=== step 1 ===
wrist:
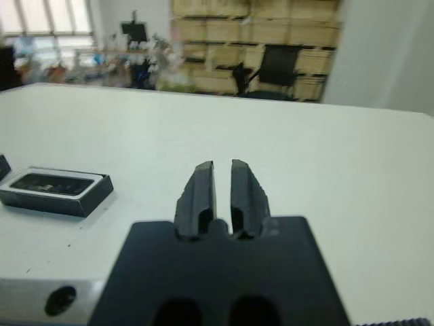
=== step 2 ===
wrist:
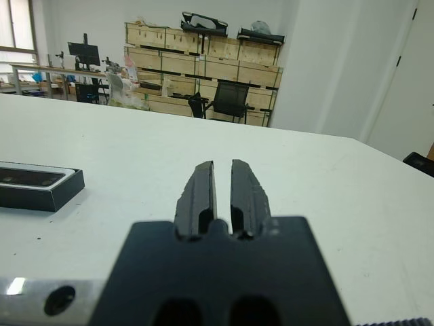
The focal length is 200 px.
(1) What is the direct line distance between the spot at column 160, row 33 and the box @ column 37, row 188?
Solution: 323.0 cm
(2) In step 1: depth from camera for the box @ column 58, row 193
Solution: 20.3 cm
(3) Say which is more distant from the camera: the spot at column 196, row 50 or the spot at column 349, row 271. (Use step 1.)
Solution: the spot at column 196, row 50
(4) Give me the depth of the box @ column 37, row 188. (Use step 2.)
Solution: 17.4 cm
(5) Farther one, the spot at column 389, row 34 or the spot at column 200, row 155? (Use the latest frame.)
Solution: the spot at column 389, row 34
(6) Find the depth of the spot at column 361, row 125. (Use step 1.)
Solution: 48.4 cm
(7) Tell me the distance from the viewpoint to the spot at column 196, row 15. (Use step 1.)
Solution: 262.5 cm
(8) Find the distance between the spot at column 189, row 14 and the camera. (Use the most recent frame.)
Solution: 261.1 cm
